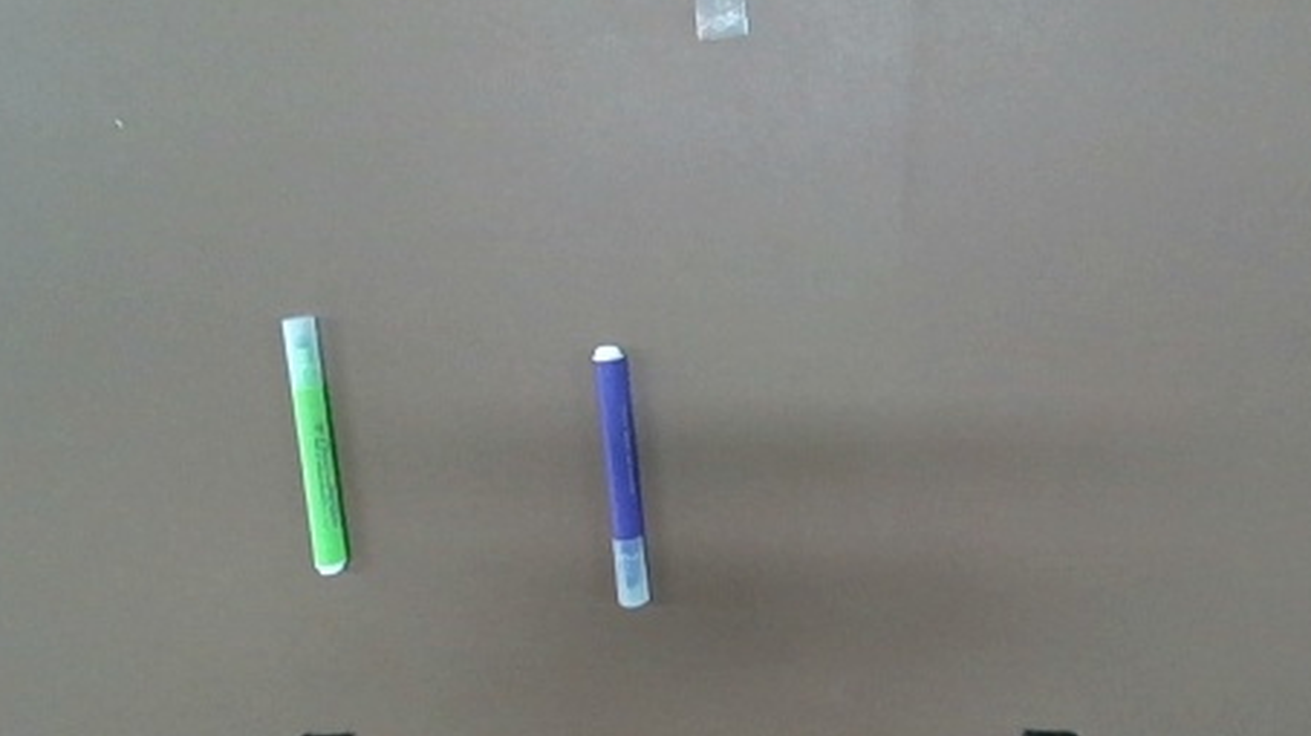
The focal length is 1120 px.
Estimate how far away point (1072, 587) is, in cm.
56.6
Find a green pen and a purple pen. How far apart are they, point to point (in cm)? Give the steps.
Green pen: at (301, 330), depth ~ 55.8 cm
Purple pen: at (610, 365), depth ~ 55.2 cm
Difference in the image plane ~ 15.6 cm
Depth difference = 55.8 - 55.2 = 0.6 cm
Total distance = sqrt(difference in the image plane**2 + depth difference**2) = sqrt(15.6**2 + 0.6**2) = 15.6 cm
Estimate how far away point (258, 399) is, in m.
0.568
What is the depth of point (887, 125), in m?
0.541
